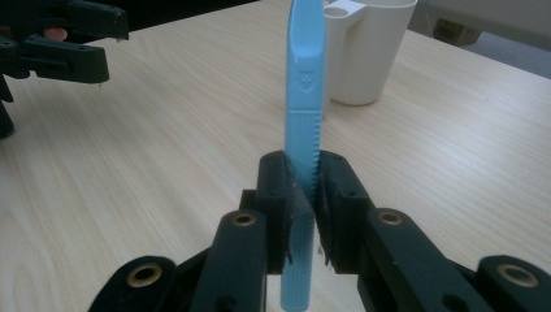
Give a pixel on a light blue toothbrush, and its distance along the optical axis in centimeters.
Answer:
(306, 124), 7.9 centimeters

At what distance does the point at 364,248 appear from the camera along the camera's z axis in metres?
0.070

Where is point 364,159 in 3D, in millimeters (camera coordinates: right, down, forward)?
(76, 3, 241)

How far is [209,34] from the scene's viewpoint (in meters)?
0.404

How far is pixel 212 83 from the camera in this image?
0.313 metres

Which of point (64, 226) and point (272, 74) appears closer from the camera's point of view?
point (64, 226)

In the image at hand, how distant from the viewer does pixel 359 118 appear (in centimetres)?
28.0

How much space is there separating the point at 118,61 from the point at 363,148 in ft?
0.984

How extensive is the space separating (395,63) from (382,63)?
0.128 metres

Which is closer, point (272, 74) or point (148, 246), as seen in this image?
point (148, 246)

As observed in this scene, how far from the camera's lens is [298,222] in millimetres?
88

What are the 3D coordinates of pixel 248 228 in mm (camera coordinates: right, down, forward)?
(-6, 16, 63)

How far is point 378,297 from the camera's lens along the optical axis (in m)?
0.063

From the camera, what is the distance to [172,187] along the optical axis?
21.1 cm

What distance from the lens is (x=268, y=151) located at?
0.243 meters

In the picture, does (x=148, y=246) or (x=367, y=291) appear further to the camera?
(x=148, y=246)

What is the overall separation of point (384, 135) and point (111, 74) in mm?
301

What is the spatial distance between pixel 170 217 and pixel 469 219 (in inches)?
8.36
